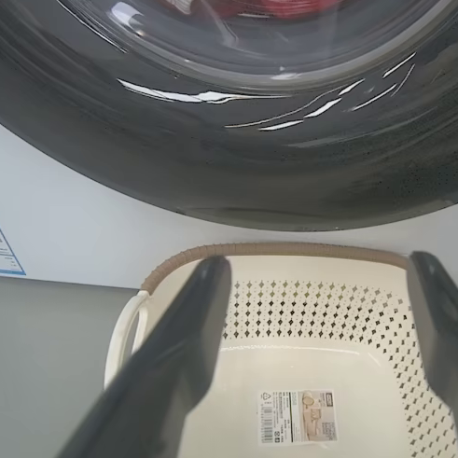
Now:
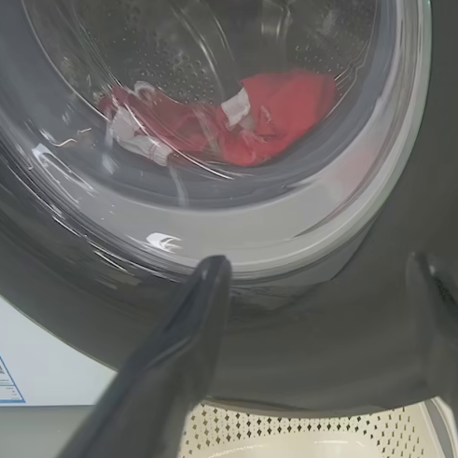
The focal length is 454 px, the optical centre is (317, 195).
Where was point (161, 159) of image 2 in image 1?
[184, 4]
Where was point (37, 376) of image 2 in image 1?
[40, 250]
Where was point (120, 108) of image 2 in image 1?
out of view
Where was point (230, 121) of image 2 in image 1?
out of view
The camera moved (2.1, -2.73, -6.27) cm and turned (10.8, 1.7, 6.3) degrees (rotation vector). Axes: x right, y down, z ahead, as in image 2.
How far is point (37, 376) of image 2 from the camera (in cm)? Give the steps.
Match in image 1: (40, 250)
Lens distortion: too large to triangulate
Estimated depth ≈ 49.1 cm
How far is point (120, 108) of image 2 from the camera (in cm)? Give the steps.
Match in image 1: out of view, so can't triangulate
Estimated depth ≈ 41.4 cm
